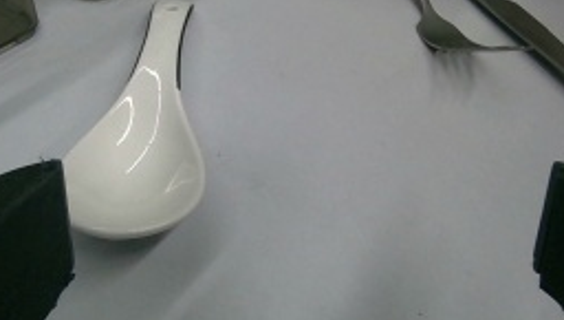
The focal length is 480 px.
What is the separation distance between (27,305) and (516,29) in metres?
0.247

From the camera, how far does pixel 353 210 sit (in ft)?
0.534

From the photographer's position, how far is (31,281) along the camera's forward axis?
72 mm

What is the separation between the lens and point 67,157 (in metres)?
0.139

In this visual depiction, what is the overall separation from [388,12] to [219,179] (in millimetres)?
138

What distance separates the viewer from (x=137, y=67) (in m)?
0.171

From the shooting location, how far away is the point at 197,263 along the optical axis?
0.464ft

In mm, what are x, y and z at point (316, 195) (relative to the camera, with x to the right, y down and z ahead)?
(11, 12, 164)

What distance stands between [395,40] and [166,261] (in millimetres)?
151

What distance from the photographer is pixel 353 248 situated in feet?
0.503

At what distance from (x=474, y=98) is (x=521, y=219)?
0.201 ft

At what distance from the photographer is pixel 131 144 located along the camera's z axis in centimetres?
15.0

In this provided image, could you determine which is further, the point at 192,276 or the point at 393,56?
the point at 393,56

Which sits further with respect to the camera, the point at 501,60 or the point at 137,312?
the point at 501,60

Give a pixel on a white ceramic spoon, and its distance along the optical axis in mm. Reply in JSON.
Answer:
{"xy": [137, 146], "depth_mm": 150}

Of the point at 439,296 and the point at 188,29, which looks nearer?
the point at 439,296

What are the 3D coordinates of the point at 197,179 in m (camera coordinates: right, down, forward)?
(-0.025, 0.006, 0.142)

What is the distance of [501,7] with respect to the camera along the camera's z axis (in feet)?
0.833
